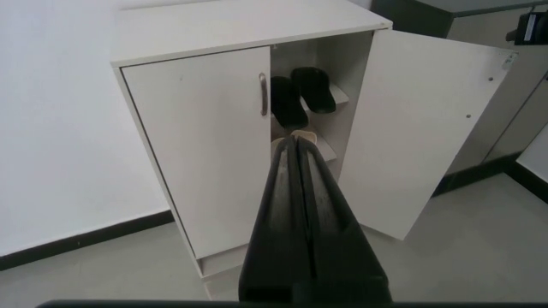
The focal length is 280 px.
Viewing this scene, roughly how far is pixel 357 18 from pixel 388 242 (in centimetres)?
82.8

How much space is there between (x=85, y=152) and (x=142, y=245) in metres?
0.409

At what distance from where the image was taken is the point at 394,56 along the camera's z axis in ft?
1.842

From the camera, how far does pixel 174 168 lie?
22.19 inches

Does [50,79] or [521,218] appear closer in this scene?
[50,79]

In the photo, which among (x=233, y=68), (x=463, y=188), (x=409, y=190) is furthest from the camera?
(x=463, y=188)

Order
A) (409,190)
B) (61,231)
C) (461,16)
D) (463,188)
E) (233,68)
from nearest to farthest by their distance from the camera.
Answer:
(233,68), (461,16), (409,190), (61,231), (463,188)

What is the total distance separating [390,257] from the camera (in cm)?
101.1

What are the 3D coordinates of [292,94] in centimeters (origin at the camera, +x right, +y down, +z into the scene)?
(5.0, -16.0, 70.7)

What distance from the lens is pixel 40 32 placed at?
0.582 m

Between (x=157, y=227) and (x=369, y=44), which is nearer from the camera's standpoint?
(x=369, y=44)

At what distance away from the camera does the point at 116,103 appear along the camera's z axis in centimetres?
71.9

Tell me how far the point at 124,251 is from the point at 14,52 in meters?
0.690

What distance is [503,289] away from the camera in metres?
0.968

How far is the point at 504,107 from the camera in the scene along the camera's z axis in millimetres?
937

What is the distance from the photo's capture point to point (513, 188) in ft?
4.089

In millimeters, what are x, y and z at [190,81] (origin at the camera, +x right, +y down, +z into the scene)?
(-135, -125, 460)

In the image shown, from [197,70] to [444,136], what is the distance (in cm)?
53.6

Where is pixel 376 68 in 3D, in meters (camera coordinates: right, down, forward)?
(0.220, -0.190, 0.590)

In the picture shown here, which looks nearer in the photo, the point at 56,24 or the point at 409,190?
the point at 56,24

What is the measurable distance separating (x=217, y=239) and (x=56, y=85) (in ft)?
1.813

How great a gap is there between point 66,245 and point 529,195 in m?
1.882

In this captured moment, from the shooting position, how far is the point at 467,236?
108.5 cm
